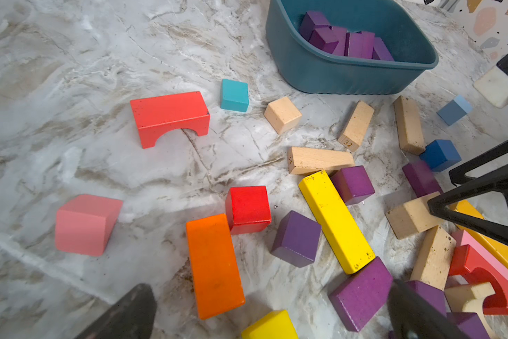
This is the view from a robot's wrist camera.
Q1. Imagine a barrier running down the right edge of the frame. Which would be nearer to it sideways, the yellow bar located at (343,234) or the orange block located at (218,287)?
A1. the yellow bar

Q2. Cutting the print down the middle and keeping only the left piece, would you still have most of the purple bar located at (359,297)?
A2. no

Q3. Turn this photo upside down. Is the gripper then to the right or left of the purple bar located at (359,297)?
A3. right

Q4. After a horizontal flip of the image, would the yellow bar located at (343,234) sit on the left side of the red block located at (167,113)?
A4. yes

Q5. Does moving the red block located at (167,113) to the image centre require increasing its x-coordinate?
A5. yes

